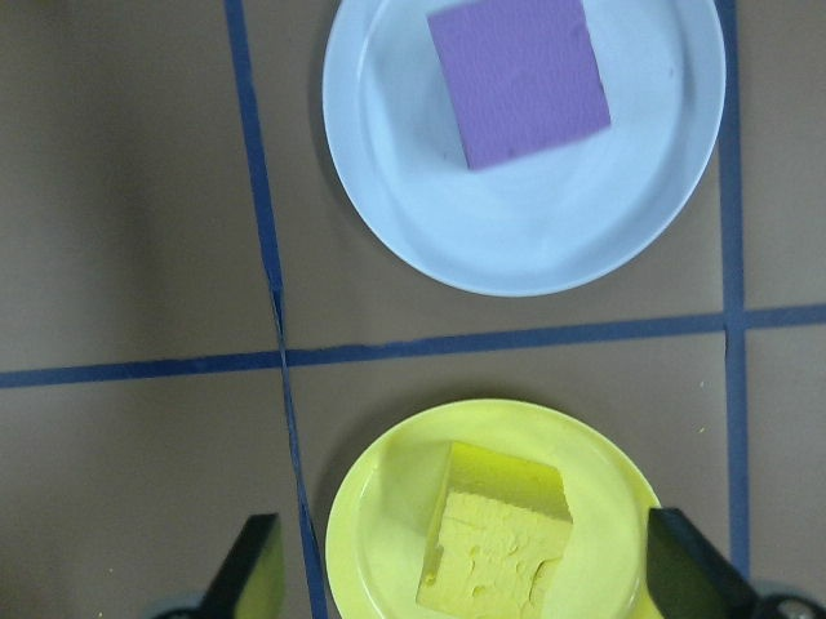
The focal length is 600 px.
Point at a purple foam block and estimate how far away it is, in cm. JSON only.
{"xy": [520, 81], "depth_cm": 23.5}
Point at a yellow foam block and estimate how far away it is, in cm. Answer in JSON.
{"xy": [496, 547], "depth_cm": 27.4}
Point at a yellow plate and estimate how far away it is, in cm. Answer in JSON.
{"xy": [374, 515], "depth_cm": 33.7}
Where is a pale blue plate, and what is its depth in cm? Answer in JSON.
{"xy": [389, 208], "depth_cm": 30.8}
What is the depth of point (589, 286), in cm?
31.1
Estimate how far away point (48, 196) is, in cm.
35.2
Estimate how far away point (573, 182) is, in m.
0.30
